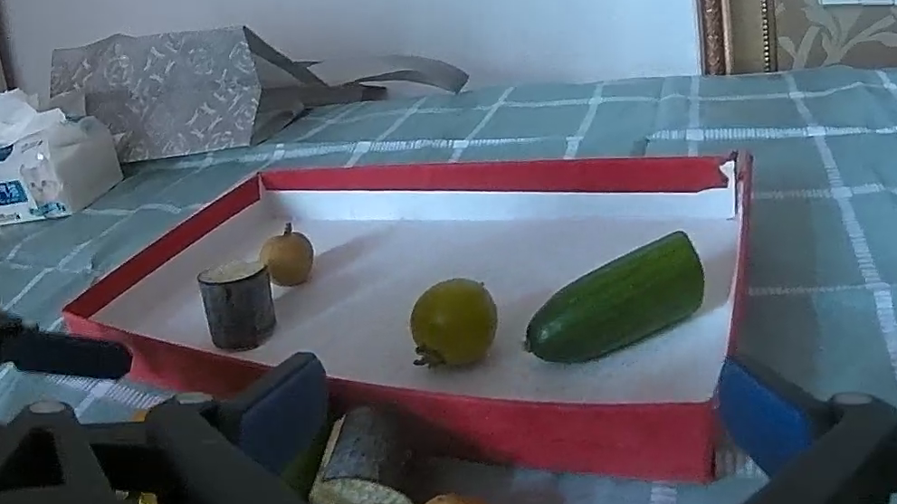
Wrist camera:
1. For a person standing where the camera is and facing the same way, which hand, left or right, is nearer to the cucumber?
[A] left
[B] right
[B] right
2. Would turning the camera left swing it away from or toward the cucumber?
[A] toward
[B] away from
[B] away from
3. If the frame stays fixed, which way must the picture move to put the grey bag at (168, 95) in the centre, left or right?
[A] left
[B] right
[B] right
